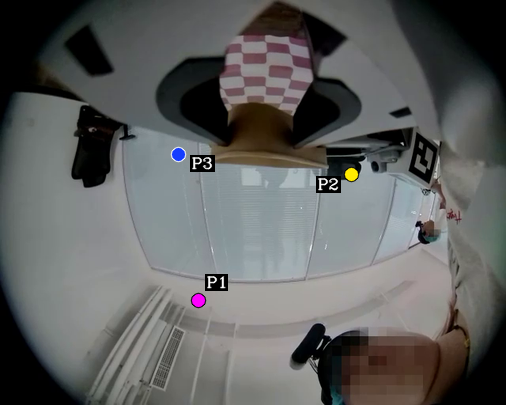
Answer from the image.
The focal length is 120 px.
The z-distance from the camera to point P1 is fifty-three inches.
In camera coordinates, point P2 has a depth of thirty-two inches.
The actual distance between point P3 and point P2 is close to fifty-eight inches.
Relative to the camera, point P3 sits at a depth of thirty-six inches.
